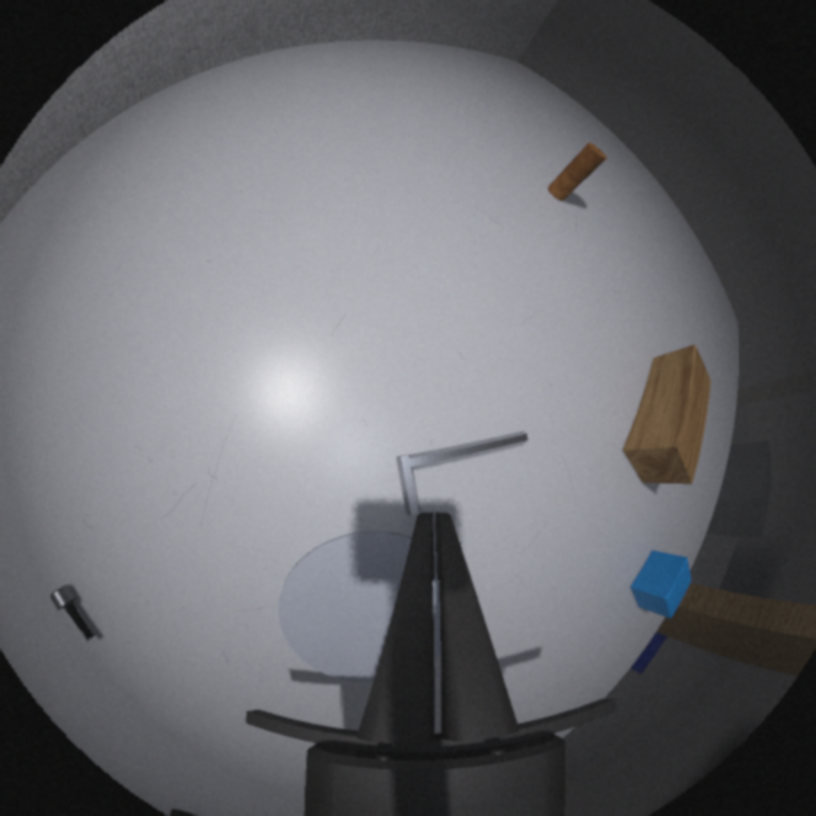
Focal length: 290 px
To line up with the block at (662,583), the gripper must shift right.
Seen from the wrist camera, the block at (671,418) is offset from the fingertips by 16.3cm right.
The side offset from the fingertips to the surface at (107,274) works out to 19.8cm left.
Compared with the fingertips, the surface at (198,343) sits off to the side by 11.2cm left.
